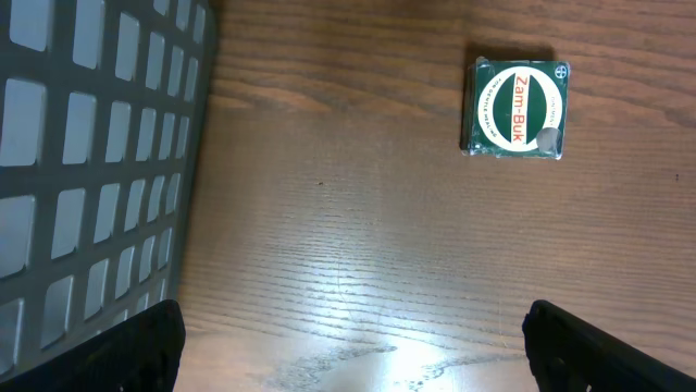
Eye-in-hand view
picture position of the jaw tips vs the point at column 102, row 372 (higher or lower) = higher
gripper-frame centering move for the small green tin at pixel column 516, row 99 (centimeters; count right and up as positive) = (+11, +3)
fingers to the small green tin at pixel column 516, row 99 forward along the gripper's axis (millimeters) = 167
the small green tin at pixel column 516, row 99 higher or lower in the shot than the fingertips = higher
